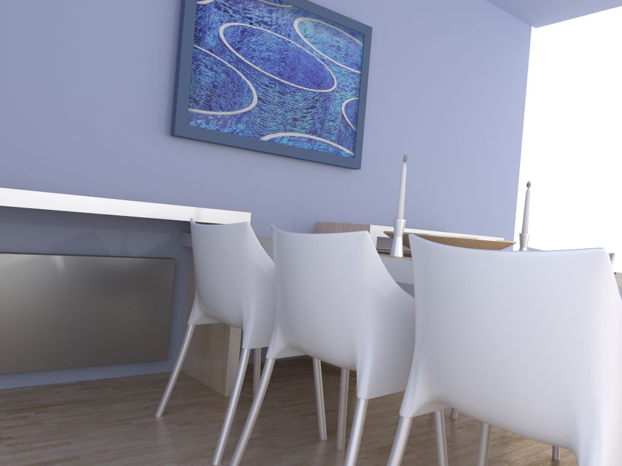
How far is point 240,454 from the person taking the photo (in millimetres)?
1676

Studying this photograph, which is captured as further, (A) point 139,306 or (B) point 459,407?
(A) point 139,306

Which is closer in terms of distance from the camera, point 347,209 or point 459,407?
point 459,407

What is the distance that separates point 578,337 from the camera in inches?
36.9

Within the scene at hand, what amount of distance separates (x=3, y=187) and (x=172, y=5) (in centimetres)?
119

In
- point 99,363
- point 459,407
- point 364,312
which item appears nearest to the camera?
point 459,407

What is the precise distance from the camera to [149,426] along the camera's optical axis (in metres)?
2.02

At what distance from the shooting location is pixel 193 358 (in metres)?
2.70

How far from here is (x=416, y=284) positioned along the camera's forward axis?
122 centimetres

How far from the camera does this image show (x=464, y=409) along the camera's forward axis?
1.14 metres

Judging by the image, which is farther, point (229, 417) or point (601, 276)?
point (229, 417)

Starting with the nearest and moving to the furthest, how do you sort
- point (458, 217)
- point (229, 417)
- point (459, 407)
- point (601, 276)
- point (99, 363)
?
point (601, 276) → point (459, 407) → point (229, 417) → point (99, 363) → point (458, 217)

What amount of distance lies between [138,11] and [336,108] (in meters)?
1.23

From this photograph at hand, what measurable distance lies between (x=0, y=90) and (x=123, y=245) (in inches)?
32.8

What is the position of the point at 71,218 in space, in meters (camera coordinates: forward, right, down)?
(2.43, -1.08, -0.06)

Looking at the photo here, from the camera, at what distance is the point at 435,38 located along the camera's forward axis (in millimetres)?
3887

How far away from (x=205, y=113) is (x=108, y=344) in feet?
3.99

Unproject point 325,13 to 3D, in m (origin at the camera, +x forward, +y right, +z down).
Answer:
(3.16, 0.08, -1.29)

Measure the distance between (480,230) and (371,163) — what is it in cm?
133

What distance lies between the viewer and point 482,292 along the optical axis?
3.37 feet

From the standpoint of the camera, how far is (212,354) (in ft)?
8.38

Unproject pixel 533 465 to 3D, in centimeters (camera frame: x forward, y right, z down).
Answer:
(194, 80, 84)

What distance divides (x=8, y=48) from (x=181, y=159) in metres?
0.88
